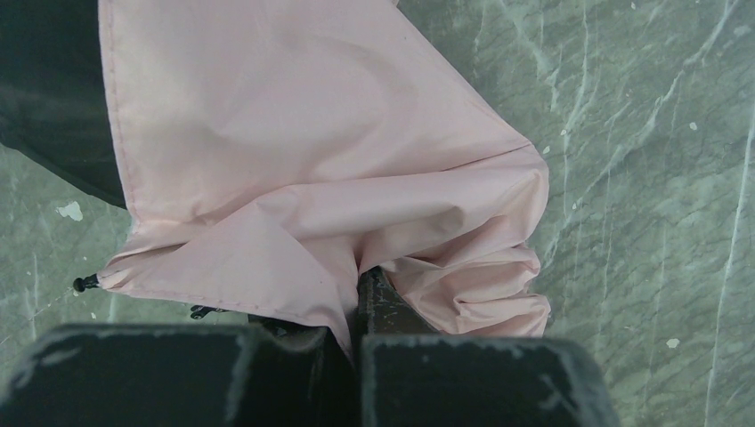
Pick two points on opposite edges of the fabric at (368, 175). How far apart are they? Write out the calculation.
Real span ≈ 15.1 cm
Edge pixels: (120, 175), (547, 175)
Span in pixels = 547 − 120 = 427 px
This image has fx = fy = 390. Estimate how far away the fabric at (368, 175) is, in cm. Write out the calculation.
Depth = focal length × real span ÷ span in pixels = 390 × 15.1 ÷ 427 = 13.8 cm
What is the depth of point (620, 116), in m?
0.213
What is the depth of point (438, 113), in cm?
14.2
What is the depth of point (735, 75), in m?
0.211
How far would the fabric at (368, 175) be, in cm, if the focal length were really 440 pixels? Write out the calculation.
Depth = focal length × real span ÷ span in pixels = 440 × 15.1 ÷ 427 = 15.6 cm
